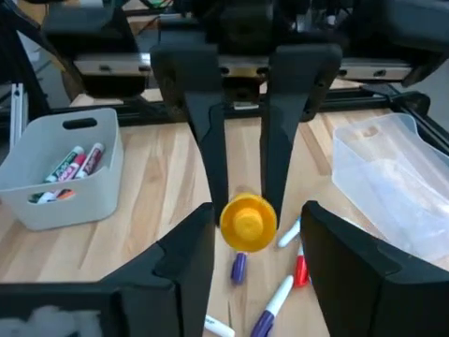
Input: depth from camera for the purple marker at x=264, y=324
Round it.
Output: 12in
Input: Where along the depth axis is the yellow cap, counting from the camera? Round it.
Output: 4in
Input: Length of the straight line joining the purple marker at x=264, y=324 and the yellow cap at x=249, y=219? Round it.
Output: 9in
